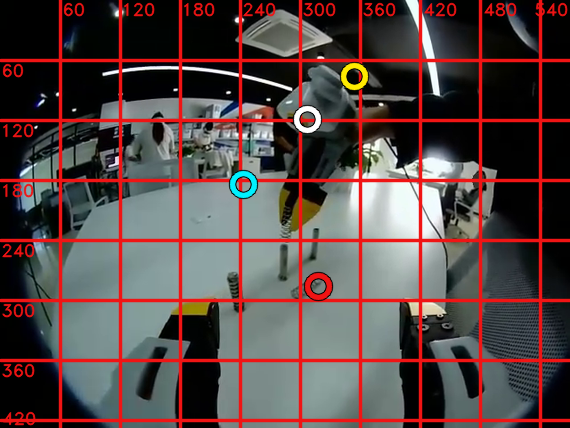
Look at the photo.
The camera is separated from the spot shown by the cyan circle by 959 millimeters.
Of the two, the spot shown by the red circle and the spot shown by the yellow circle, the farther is the spot shown by the yellow circle.
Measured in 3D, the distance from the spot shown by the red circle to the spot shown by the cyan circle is 819 millimeters.
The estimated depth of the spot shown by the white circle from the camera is 176 millimeters.
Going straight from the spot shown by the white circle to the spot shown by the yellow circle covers 4290 millimeters.
